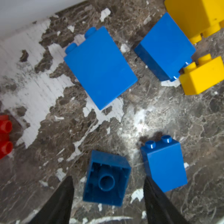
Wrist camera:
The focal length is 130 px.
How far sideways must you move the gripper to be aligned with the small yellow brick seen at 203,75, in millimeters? 82 mm to the right, more or less.
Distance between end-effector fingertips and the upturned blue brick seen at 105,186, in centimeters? I'd put it at 0.9 cm.
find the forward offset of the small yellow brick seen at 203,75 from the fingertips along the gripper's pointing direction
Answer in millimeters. 46 mm from the fingertips.
